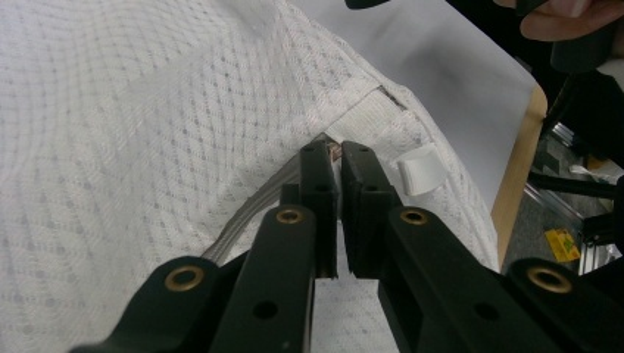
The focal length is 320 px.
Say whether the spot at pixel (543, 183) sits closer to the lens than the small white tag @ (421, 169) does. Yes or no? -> No
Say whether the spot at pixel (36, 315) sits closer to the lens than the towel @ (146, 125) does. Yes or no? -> Yes
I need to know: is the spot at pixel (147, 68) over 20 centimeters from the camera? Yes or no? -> No
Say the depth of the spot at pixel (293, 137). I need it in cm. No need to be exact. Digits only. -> 13
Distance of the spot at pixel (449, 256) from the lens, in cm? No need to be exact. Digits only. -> 6
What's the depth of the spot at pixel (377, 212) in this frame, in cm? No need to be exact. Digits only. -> 8
